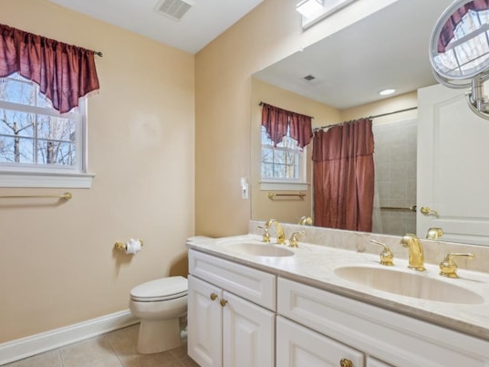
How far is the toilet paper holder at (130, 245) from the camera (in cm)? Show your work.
Opposite edges: (114, 246), (142, 246)
True size: about 23.7 cm
Size in pixels = 142 - 114 = 28 px
Focal length: about 260 px
Distance from the camera = focal length * true size / size in pixels = 260 * 23.7 / 28 = 220.1 cm
